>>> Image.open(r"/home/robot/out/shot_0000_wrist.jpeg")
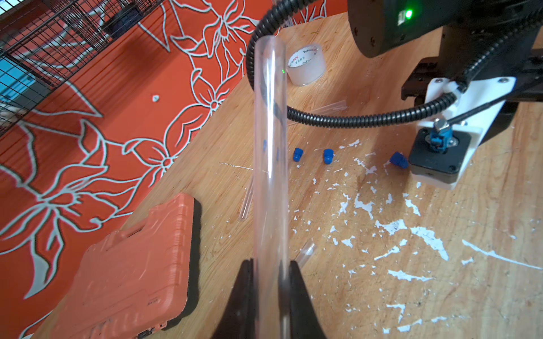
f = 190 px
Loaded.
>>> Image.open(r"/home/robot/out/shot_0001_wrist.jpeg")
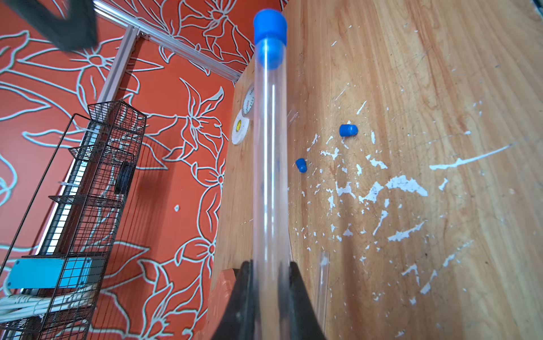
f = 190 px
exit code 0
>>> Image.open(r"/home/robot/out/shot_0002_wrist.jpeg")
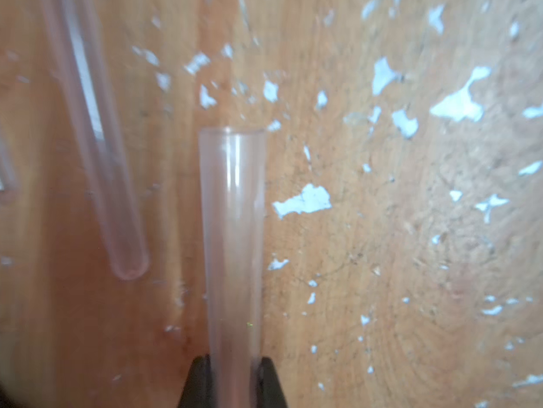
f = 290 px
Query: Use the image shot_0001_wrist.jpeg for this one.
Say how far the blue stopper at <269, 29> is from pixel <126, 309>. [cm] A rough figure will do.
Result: Roughly 70 cm
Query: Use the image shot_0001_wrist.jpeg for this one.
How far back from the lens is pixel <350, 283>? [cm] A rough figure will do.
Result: Roughly 22 cm
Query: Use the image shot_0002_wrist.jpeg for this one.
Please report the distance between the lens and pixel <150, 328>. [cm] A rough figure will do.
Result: Roughly 12 cm
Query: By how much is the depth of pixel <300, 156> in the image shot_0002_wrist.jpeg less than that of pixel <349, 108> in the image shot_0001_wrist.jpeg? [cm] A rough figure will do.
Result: 17 cm
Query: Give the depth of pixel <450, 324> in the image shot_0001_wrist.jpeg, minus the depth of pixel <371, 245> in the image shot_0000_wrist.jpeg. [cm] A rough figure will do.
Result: -8 cm
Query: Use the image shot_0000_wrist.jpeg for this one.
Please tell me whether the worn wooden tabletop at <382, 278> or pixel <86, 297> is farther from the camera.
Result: Pixel <86, 297>
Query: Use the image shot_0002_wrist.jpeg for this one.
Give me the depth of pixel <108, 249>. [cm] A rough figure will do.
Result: Roughly 12 cm
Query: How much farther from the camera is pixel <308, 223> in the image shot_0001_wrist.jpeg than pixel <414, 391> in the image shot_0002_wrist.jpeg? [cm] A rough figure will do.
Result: 18 cm
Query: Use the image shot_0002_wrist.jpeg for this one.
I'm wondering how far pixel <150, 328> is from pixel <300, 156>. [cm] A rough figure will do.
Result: Roughly 10 cm
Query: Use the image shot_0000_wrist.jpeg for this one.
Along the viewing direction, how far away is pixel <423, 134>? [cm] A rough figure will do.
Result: Roughly 16 cm
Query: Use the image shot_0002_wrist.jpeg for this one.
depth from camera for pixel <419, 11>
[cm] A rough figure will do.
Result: Roughly 9 cm
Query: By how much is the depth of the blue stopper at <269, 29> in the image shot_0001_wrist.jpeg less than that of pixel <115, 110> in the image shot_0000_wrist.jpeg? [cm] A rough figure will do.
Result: 39 cm
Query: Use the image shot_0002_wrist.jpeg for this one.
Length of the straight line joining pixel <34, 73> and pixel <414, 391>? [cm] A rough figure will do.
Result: Roughly 19 cm
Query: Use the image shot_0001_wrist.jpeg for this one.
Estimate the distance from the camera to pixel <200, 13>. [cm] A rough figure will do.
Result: Roughly 67 cm
